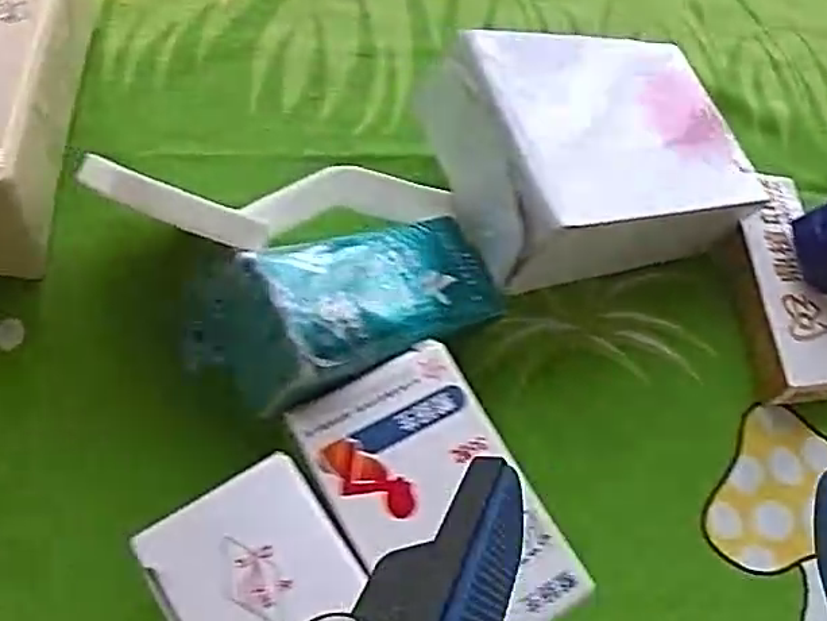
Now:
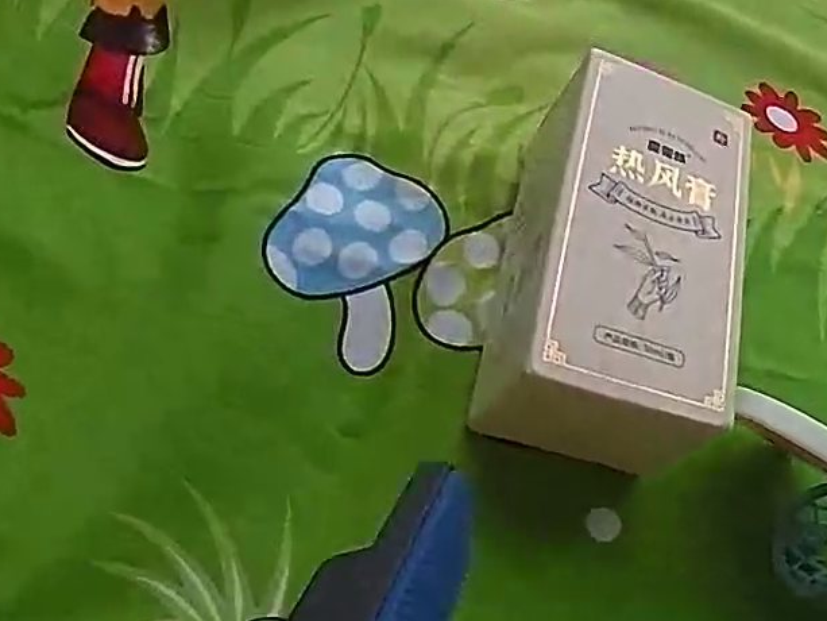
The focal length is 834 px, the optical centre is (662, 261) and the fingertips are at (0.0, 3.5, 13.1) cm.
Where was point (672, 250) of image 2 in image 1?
out of view
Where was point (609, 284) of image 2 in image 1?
out of view
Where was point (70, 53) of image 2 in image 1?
out of view
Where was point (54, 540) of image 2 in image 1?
out of view
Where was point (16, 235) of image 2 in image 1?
out of view
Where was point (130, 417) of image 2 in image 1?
out of view
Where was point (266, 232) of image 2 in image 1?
out of view
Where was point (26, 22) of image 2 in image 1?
out of view
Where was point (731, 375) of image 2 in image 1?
[20, 137]
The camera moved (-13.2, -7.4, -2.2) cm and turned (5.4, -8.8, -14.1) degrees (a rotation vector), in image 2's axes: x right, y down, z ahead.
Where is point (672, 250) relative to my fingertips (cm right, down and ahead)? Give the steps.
Match in image 1: out of view, so can't triangulate
Depth by eye ≈ 20.3 cm
Right of the camera = (x − centre x) × depth ÷ focal length = (672 − 662) × 20.3 ÷ 834 = 0.2 cm
Down from the camera = (y − centre y) × depth ÷ focal length = (250 − 261) × 20.3 ÷ 834 = -0.3 cm
Offset = (right, down, depth) − fingertips = (0.2, -0.3, 20.3) − (0.0, 3.5, 13.1) = (0.2, -3.8, 7.2) cm
If I closed now, would that point be between the fingertips? no
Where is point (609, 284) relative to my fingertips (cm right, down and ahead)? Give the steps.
Match in image 1: out of view, so can't triangulate
Depth by eye ≈ 19.0 cm
Right of the camera = (x − centre x) × depth ÷ focal length = (609 − 662) × 19.0 ÷ 834 = -1.2 cm
Down from the camera = (y − centre y) × depth ÷ focal length = (284 − 261) × 19.0 ÷ 834 = 0.5 cm
Offset = (right, down, depth) − fingertips = (-1.2, 0.5, 19.0) − (0.0, 3.5, 13.1) = (-1.2, -3.0, 5.9) cm
If I closed now, would that point be between the fingertips? no
